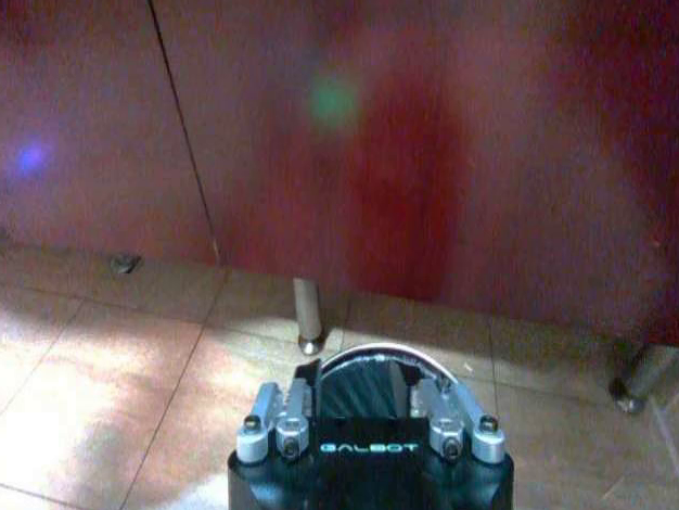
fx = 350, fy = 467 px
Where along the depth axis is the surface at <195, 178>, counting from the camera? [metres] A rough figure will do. 0.50m
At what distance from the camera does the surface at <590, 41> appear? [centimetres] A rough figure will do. 32cm
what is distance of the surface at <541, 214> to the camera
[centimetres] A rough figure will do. 42cm
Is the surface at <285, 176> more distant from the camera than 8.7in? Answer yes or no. Yes
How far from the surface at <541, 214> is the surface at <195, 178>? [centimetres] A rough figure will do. 45cm
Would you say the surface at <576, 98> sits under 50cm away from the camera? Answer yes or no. Yes
